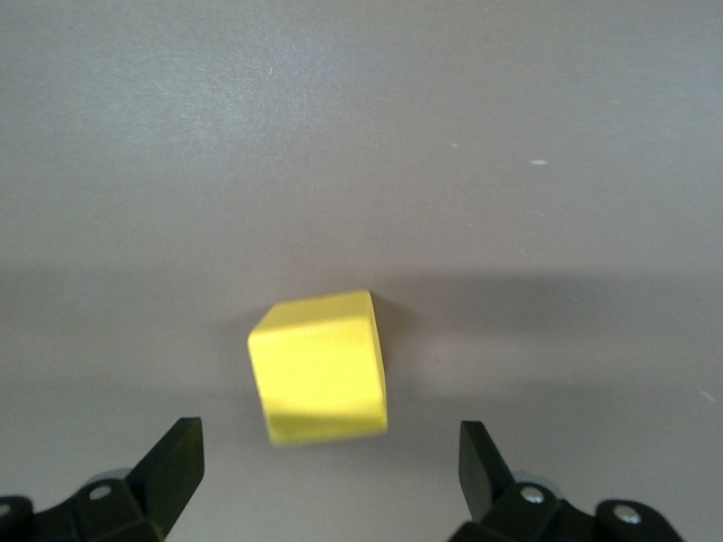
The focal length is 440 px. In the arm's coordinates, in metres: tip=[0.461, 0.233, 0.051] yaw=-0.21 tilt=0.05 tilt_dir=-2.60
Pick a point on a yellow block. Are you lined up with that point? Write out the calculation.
Yellow block: pixel (322, 368)
Going straight down, the gripper lands at: (336, 424)
Offset right in the image ≈ -0.005 m
Offset up in the image ≈ 0.023 m
Image right, in the arm's axes = (cos(yaw), sin(yaw)) = (cos(-0.21), sin(-0.21)) = (0.978, -0.208)
Image up, in the arm's axes = (-sin(yaw), cos(yaw)) = (0.208, 0.978)
Move = offset right × image right + offset up × image up = -0.005 × (0.978, -0.208) + 0.023 × (0.208, 0.978) = (0.000, 0.024) m
Target = tip + move = (0.461, 0.233) + (0.000, 0.024) = (0.461, 0.257) m
Length of the move = √(0.000² + 0.024²) = 0.024 m
Lined up (within 0.02 m)? 0.024 ≥ 0.02, so no
